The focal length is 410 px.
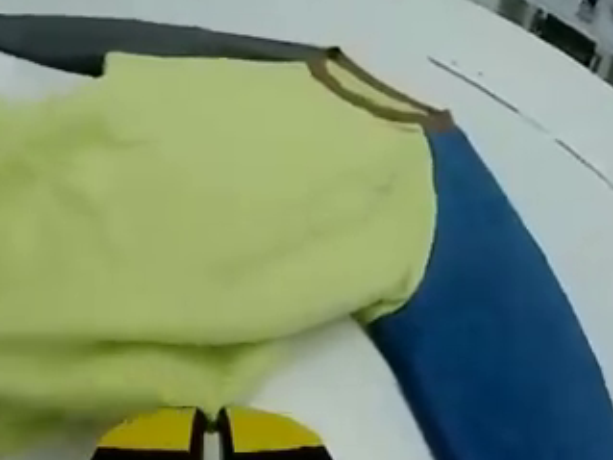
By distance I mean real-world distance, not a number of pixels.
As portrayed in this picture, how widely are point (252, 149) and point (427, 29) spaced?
0.441m

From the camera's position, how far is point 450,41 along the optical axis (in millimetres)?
519

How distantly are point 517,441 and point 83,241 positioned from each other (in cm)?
21.4

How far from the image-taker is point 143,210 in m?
0.181

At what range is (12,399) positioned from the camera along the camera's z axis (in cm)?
9.6

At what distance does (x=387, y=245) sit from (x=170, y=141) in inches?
5.40

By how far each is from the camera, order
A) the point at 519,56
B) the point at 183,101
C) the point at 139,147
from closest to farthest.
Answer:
the point at 139,147, the point at 183,101, the point at 519,56

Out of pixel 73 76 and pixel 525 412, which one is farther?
pixel 73 76

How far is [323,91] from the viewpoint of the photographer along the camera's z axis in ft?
1.023

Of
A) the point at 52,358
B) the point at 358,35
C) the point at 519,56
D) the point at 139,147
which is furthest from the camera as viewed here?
the point at 519,56

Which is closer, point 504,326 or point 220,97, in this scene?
point 504,326

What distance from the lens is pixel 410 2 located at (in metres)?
0.646

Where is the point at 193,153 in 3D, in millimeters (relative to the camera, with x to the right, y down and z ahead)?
(-64, -45, 225)

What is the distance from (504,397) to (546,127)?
1.127 ft

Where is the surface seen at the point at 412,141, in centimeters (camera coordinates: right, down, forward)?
(7.8, -6.3, 28.4)

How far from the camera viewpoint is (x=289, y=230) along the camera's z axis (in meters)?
0.195

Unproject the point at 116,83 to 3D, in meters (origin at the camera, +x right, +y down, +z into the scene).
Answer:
(-0.129, -0.105, 0.250)

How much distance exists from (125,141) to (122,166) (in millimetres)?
24

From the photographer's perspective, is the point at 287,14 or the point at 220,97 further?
the point at 287,14

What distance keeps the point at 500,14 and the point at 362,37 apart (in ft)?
6.781

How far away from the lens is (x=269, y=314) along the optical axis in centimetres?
15.1

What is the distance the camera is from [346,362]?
0.163 metres

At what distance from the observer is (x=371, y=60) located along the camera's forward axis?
0.394 metres
